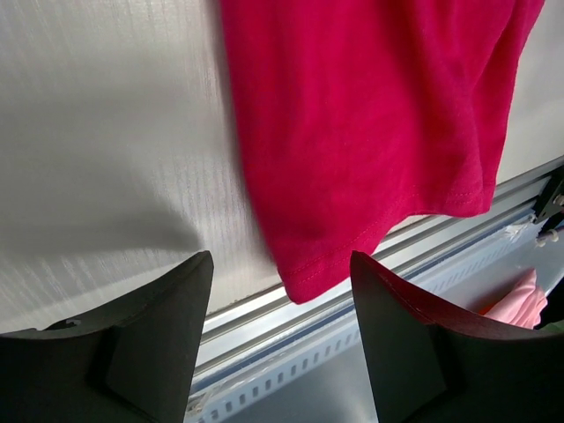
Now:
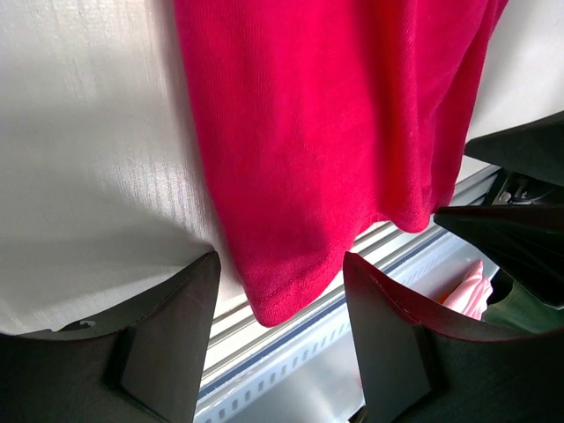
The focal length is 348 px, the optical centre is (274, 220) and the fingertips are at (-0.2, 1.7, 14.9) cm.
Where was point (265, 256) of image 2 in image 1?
[294, 233]
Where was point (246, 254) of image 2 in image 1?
[275, 231]
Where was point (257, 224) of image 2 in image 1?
[289, 204]
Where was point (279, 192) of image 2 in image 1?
[308, 174]
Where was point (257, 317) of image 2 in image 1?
[287, 292]
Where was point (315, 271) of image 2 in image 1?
[343, 252]
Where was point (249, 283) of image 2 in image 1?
[279, 256]
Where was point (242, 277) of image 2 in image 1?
[273, 252]
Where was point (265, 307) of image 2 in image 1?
[294, 282]
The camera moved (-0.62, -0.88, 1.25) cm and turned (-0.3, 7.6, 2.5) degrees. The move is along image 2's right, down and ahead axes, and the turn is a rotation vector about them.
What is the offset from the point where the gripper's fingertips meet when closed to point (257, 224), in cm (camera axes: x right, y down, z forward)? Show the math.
In image 1: (289, 204)
Lens distortion: small
Corrected for the turn = (289, 204) rotated by (0.3, -7.6, -2.5) degrees = (242, 202)
Parallax in y = 202 − 224 = -22 px
Pixels from centre = 202 − 220 = -18 px
Depth = (focal length × move down − pixels from centre × move ahead) ÷ parallax = (348 × (-0.88) − (-18) × 1.25) ÷ (-22) = (-306.24 − (-22.5)) ÷ (-22) = -283.74 ÷ (-22) = 12.9 cm
Right of the camera = (x − centre x) × depth ÷ focal length = (257 − 274) × 12.9 ÷ 348 = -0.6 cm
Down from the camera = (y − centre y) × depth ÷ focal length = (224 − 220) × 12.9 ÷ 348 = 0.1 cm
From the fingertips = (right, down, depth) − fingertips = (-0.6, 0.1, 12.9) − (-0.2, 1.7, 14.9) = (-0.4, -1.6, -2.0) cm
Between the fingers? no
